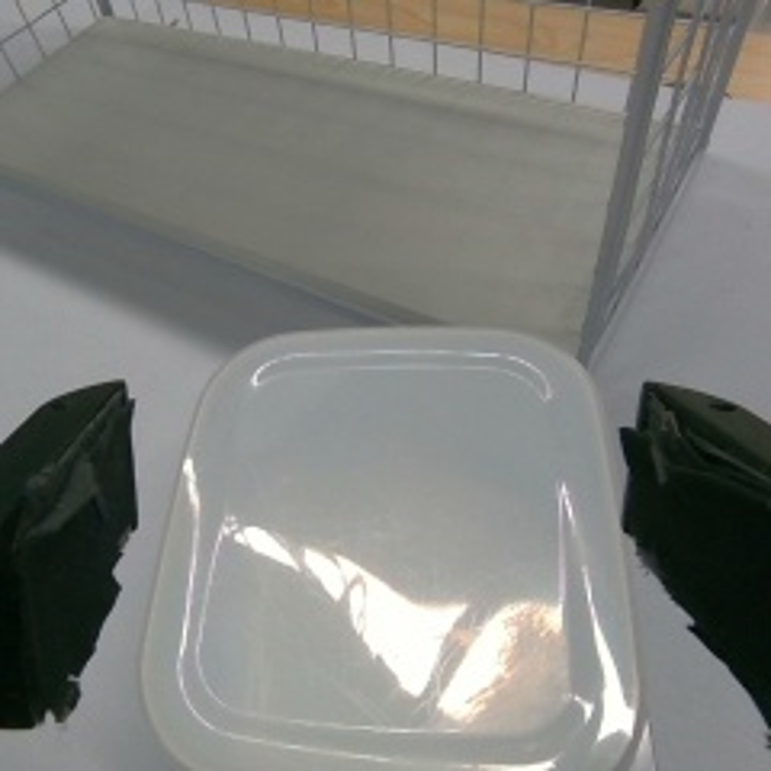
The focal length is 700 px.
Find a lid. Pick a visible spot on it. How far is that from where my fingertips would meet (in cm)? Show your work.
Where the fingertips would meet: pixel (375, 425), depth ≈ 11.2 cm
Lid: pixel (390, 631), depth ≈ 16.0 cm
Ahead = object depth − fingertip depth = 16.0 − 11.2 = 4.8 cm
Right of the fingertips ≈ 0.7 cm
Down from the fingertips ≈ 5.0 cm
Distance = √(ahead² + right² + down²) = √(4.8² + 0.7² + 5.0²) = 7.0 cm
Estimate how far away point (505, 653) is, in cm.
15.3
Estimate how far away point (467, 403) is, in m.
0.192
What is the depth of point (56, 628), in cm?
7.3
